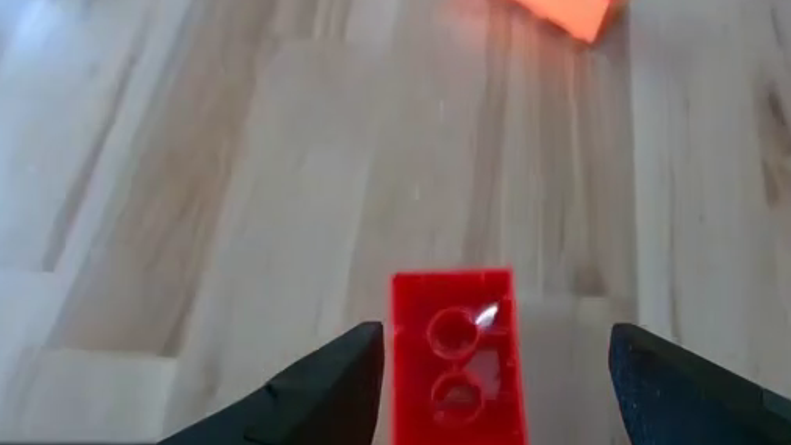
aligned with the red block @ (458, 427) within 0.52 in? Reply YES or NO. NO
